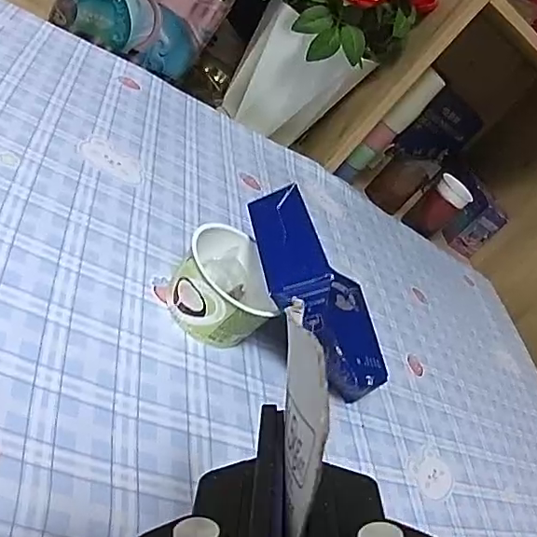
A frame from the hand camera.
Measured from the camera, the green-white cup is 38 cm away.
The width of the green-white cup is 8 cm.
